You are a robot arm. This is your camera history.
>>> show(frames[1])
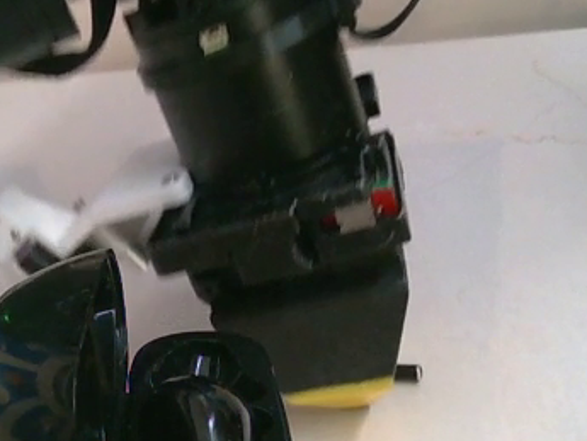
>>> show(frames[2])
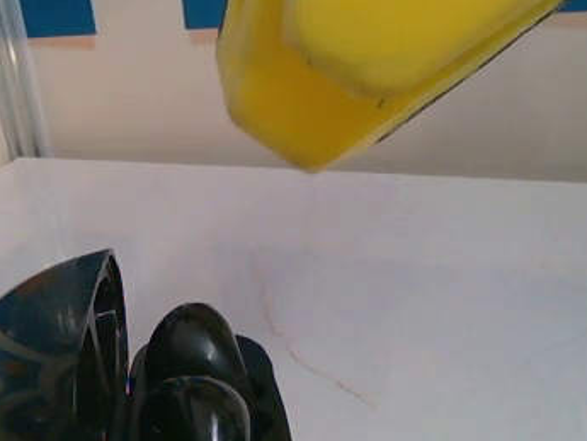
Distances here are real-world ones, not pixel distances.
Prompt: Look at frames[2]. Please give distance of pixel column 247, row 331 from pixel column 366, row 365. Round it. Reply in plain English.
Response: Between pixel column 247, row 331 and pixel column 366, row 365, the distance is 8 centimeters.

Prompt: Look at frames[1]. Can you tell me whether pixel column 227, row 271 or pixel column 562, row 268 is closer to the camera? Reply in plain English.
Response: Of pixel column 227, row 271 and pixel column 562, row 268, nearest the camera position is pixel column 227, row 271.

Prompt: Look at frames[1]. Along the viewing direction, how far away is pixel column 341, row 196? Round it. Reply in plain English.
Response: Relative to the camera, pixel column 341, row 196 sits at a depth of 17 centimeters.

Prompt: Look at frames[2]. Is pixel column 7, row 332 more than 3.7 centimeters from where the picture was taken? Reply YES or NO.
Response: YES

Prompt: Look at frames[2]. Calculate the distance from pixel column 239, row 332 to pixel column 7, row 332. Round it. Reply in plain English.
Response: A string stretched from pixel column 239, row 332 to pixel column 7, row 332 would measure 34 centimeters.

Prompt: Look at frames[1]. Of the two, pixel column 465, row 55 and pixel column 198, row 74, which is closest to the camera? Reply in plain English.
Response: Out of pixel column 465, row 55 and pixel column 198, row 74, closest to the camera is pixel column 198, row 74.

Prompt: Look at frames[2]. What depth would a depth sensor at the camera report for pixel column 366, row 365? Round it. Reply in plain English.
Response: The camera sees pixel column 366, row 365 at a depth of 37 centimeters.

